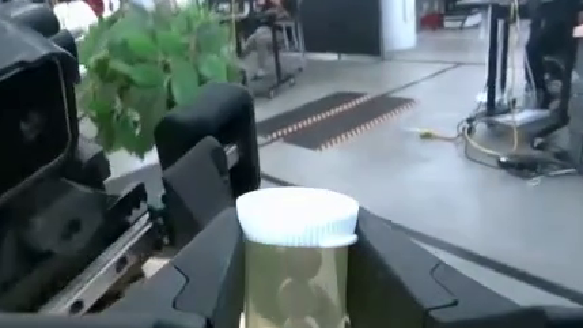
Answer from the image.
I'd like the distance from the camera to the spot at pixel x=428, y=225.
95.7 in
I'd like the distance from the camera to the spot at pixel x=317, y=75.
210.0 in
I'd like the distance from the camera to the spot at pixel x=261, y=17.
183.3 in
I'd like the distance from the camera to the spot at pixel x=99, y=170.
6.3 in
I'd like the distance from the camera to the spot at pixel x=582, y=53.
103.6 in
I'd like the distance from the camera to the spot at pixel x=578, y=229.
90.0 in
